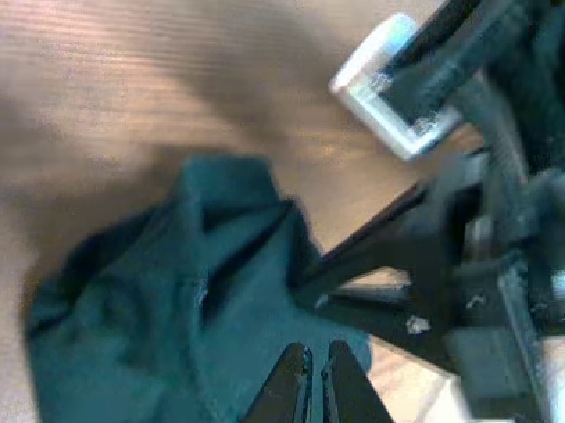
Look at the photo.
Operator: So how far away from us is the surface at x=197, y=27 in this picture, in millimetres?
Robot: 342 mm, roughly.
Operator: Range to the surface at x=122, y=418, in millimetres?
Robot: Estimated at 221 mm.
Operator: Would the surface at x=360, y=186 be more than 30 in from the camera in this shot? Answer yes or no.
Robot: No.
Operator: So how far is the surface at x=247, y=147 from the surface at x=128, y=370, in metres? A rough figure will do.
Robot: That's roughly 0.18 m.
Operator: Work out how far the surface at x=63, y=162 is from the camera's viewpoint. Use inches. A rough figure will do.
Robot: The depth is 10 in.
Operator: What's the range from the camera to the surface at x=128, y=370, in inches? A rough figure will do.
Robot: Somewhere near 8 in.
